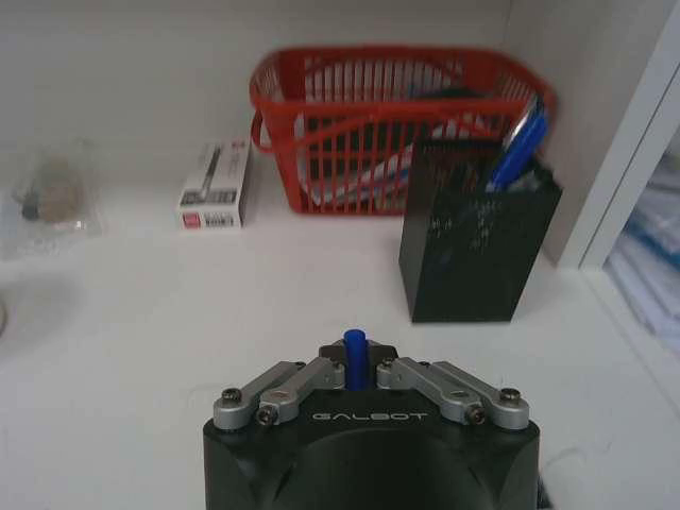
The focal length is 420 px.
Tell me the distance from the viewpoint to the black rectangular pen cup at column 478, row 247. [m] Use a full sentence.
Answer:
From the viewpoint of this photo, the black rectangular pen cup at column 478, row 247 is 0.252 m away.
Tell me which of the surface at column 609, row 471 and the surface at column 645, row 367 sits nearer to the lens. Use a full sentence.
Answer:
Of the surface at column 609, row 471 and the surface at column 645, row 367, the one in front from the camera's view is the surface at column 609, row 471.
Check which of the surface at column 583, row 388 and the surface at column 477, row 26 is farther from the camera. Use a full sentence.
Answer:
Depth comparison of the surface at column 583, row 388 and the surface at column 477, row 26: the farther is the surface at column 477, row 26.
depth from camera for the surface at column 60, row 33
[m] Use a full sentence.
Answer:
In camera coordinates, the surface at column 60, row 33 has a depth of 0.444 m.
depth of the surface at column 123, row 371
[m] Use a full sentence.
Answer:
The range from the camera to the surface at column 123, row 371 is 0.264 m.
Tell me the distance from the camera to the surface at column 616, row 175. [m] Use a full sentence.
Answer:
From the viewpoint of this photo, the surface at column 616, row 175 is 0.287 m away.
